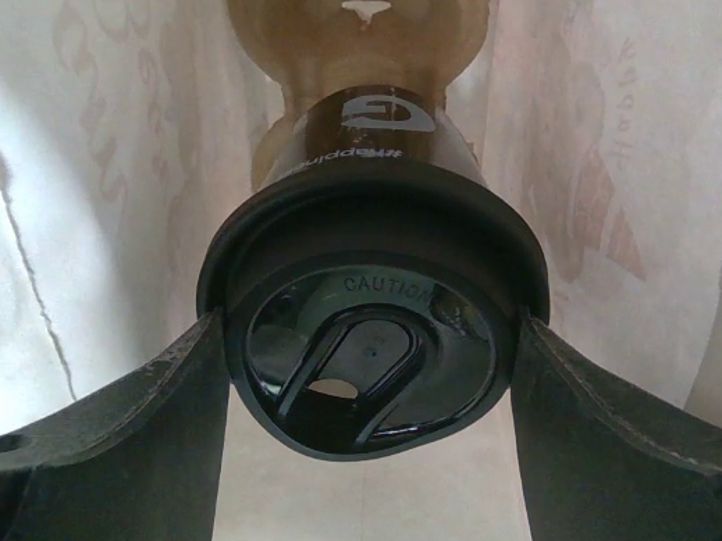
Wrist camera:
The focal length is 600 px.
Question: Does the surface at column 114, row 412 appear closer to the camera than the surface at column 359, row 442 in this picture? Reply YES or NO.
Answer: YES

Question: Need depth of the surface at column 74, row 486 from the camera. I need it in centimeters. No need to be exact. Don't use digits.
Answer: seven centimetres

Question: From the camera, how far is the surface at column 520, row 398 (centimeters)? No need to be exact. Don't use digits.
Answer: thirteen centimetres

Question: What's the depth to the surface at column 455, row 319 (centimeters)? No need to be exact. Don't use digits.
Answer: thirteen centimetres

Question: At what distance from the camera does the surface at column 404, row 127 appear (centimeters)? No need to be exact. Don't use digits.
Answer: fifteen centimetres

